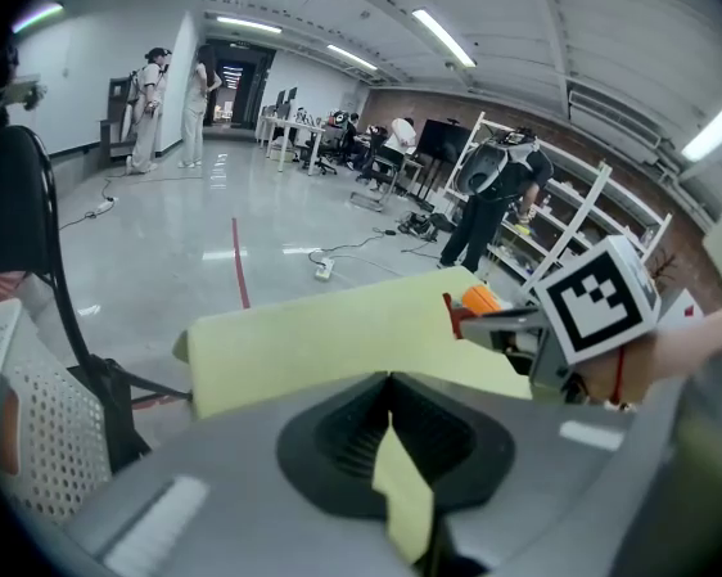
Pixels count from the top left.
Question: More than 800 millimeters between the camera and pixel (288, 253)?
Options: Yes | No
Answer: Yes

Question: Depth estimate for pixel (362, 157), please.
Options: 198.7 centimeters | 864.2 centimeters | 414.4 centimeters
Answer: 414.4 centimeters

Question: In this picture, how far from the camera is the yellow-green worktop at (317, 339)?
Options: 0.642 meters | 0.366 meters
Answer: 0.366 meters

